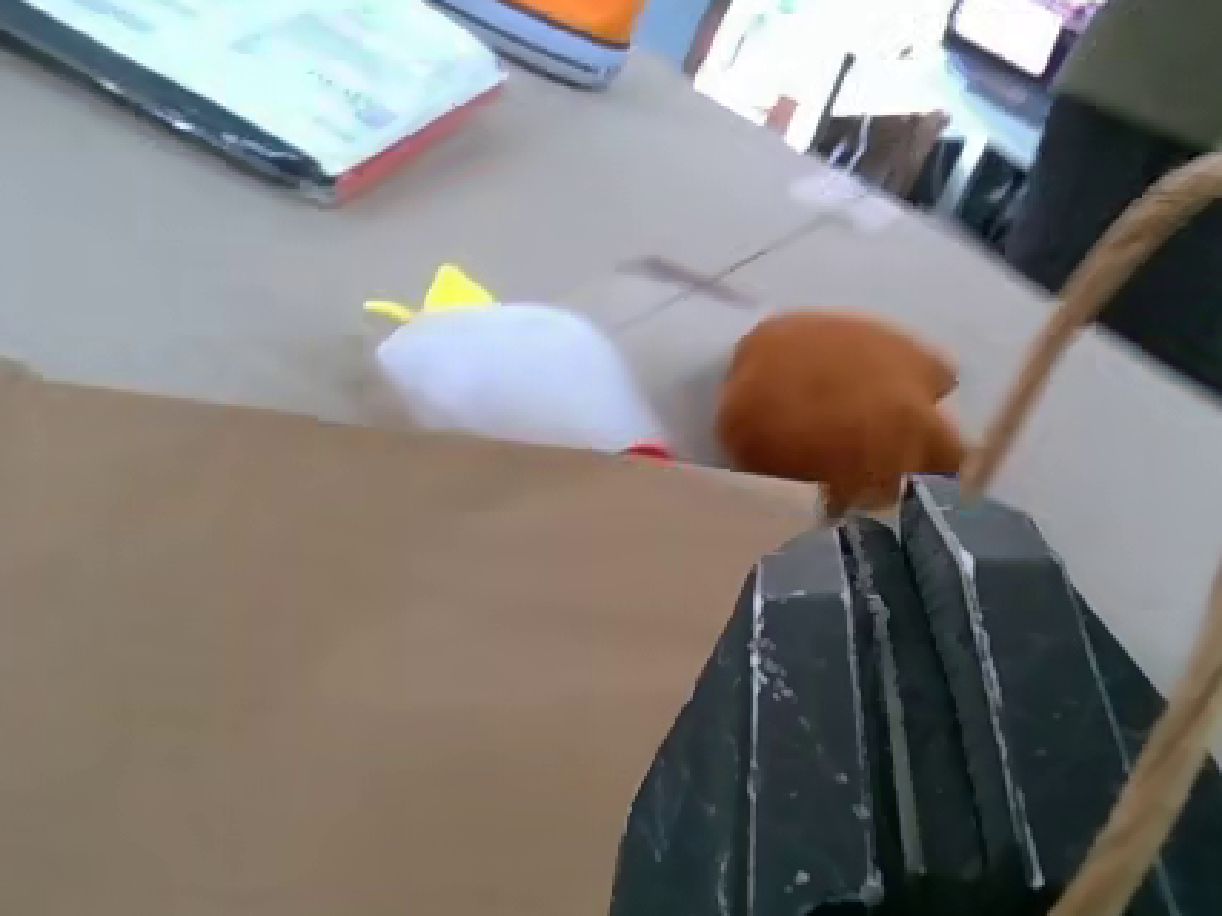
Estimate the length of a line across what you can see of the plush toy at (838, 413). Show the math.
True size ≈ 7.6 cm
Edge pixels: (719, 413), (942, 413)
Apparent size = 942 - 719 = 223 px
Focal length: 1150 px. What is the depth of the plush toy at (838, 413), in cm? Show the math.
Depth = focal length * true size / apparent size = 1150 * 7.6 / 223 = 39.2 cm
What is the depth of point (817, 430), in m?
0.366
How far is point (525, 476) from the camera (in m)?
0.265
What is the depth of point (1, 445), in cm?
22.8
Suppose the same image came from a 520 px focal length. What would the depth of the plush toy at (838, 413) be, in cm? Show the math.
Depth = focal length * true size / apparent size = 520 * 7.6 / 223 = 17.7 cm
